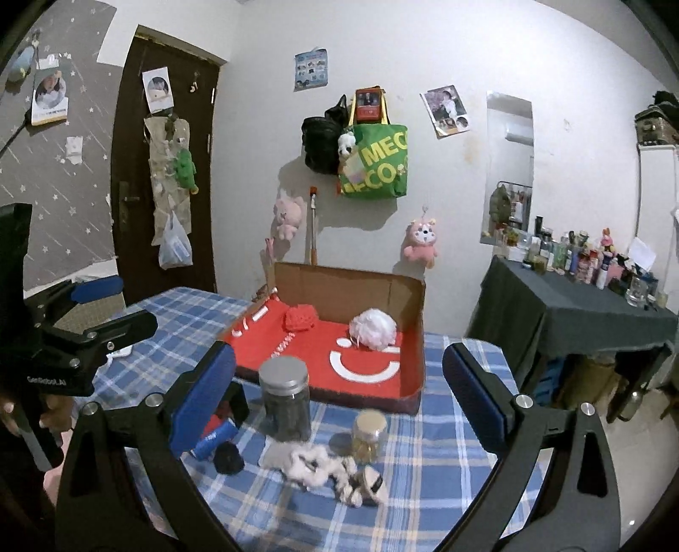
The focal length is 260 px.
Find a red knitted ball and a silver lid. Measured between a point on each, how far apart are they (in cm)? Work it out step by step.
Red knitted ball: at (300, 317), depth: about 57.5 cm
Silver lid: at (284, 371), depth: about 27.8 cm
Difference in the image plane: about 2.3 cm
Depth difference = 57.5 - 27.8 = 29.7 cm
Distance = sqrt(difference in the image plane^2 + depth difference^2) = sqrt(2.3^2 + 29.7^2) = 29.8 cm
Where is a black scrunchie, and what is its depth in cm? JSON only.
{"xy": [228, 457], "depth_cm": 24.0}
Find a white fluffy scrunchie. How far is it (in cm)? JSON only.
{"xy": [307, 462], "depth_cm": 25.5}
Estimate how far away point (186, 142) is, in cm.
128.8
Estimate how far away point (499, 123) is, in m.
1.055
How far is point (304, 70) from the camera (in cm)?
124.8
